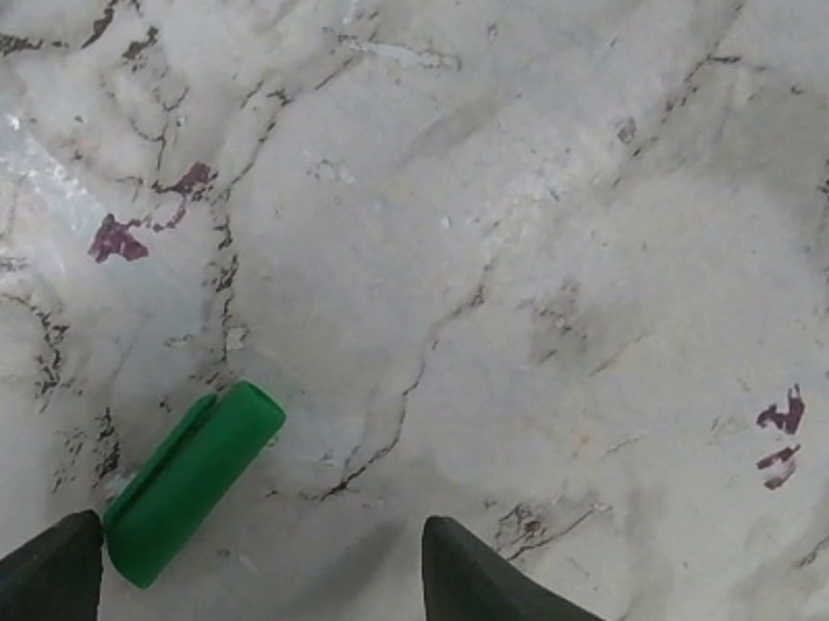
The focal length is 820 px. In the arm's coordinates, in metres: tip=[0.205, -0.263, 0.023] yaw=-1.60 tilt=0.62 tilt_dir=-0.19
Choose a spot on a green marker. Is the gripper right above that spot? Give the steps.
Green marker: at (219, 437)
Going straight down, the gripper lands at: (257, 515)
Gap right in the picture ≈ -0.008 m
Gap up in the picture ≈ 0.019 m
Picture right, in the arm's axes = (cos(yaw), sin(yaw)) = (cos(-1.60), sin(-1.60)) = (-0.029, -1.000)
Picture up, in the arm's axes = (-sin(yaw), cos(yaw)) = (1.000, -0.029)
Move = gap right × picture right + gap up × picture up = -0.008 × (-0.029, -1.000) + 0.019 × (1.000, -0.029) = (0.019, 0.007) m
Goal = tip + move = (0.205, -0.263) + (0.019, 0.007) = (0.224, -0.256) m
Distance to move = √(0.019² + 0.007²) = 0.02025 m
Lined up (within 0.02 m)? 0.02025 ≥ 0.02, so no
